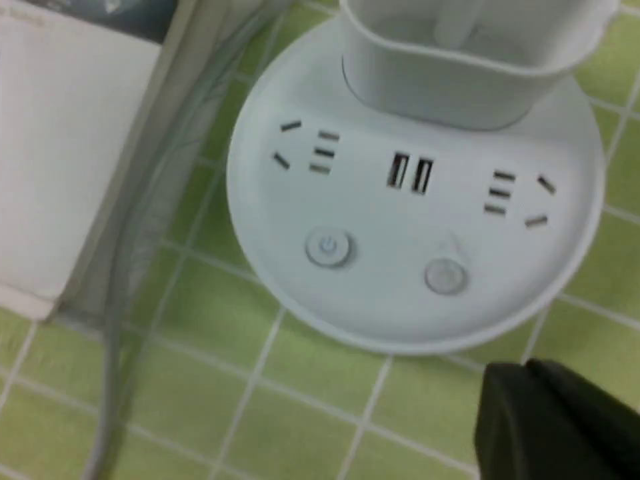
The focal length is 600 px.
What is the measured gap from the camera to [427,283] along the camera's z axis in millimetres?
210

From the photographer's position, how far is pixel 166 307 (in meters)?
0.246

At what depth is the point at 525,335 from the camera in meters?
0.239

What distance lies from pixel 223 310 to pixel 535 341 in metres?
0.124

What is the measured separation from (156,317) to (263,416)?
0.196 feet

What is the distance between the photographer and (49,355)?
0.247 m

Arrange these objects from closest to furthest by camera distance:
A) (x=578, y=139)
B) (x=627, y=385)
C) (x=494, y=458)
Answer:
1. (x=494, y=458)
2. (x=578, y=139)
3. (x=627, y=385)

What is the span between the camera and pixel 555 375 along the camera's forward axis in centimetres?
10.2

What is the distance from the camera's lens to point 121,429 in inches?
9.61

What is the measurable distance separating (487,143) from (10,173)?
0.169 metres

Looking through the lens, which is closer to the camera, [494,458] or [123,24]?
[494,458]

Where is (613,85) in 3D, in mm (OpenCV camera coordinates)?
(115, -60, 243)

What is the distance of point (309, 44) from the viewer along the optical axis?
221 millimetres

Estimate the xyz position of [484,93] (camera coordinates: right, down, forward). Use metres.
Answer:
(0.048, -0.042, 0.178)

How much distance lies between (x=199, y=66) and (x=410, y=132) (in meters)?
0.092

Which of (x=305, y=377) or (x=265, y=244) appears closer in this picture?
(x=265, y=244)

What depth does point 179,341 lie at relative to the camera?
245 millimetres

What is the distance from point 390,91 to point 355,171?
0.032 meters

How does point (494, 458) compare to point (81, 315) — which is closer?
point (494, 458)

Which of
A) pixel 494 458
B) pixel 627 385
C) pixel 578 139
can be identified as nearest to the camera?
pixel 494 458

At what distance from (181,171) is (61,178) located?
48 millimetres

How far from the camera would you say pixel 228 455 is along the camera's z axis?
24.2cm

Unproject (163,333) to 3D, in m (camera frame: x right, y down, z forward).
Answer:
(-0.064, 0.038, 0.246)
